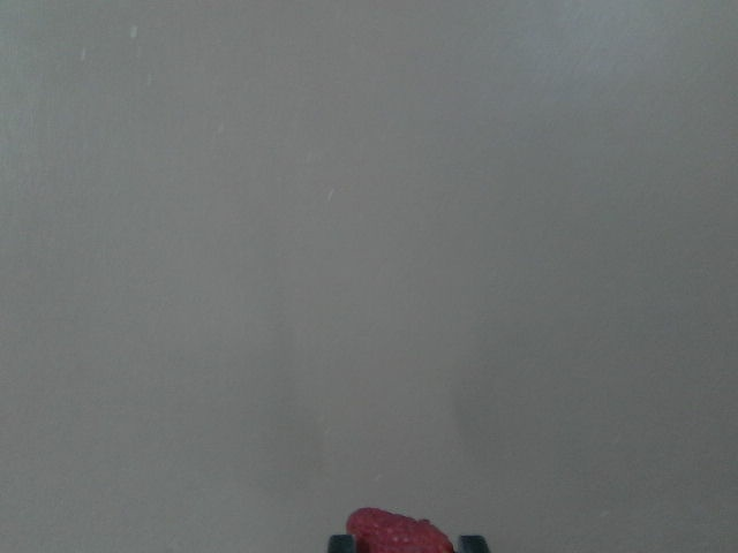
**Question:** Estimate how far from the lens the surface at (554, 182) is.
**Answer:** 25.4 centimeters

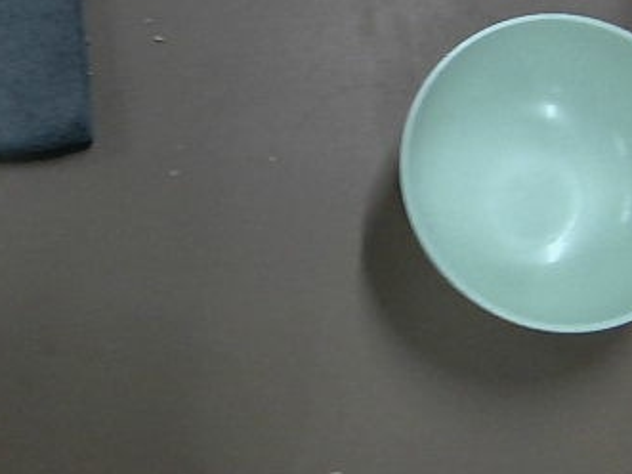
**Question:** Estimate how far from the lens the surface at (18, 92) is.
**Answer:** 40.4 centimeters

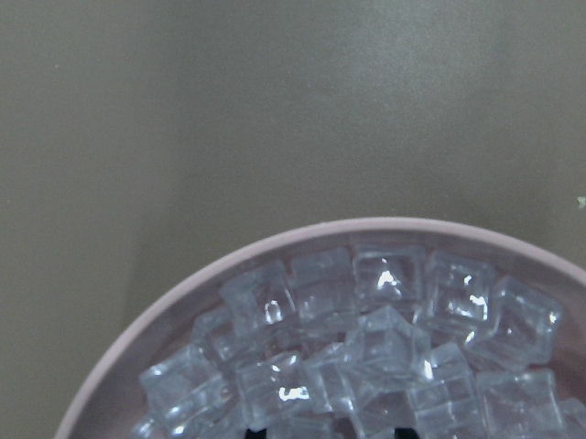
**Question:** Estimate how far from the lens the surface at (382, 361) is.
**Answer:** 15.1 centimeters

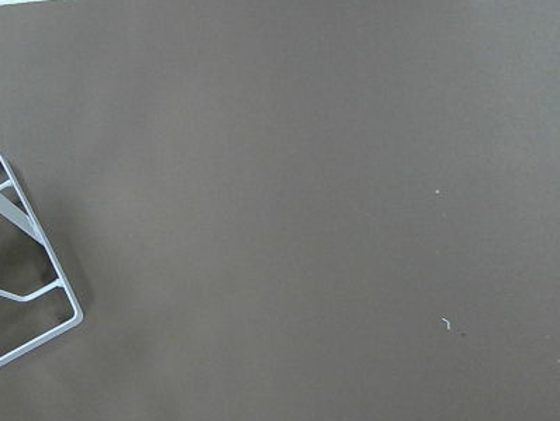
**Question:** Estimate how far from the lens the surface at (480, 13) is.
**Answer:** 48.1 centimeters

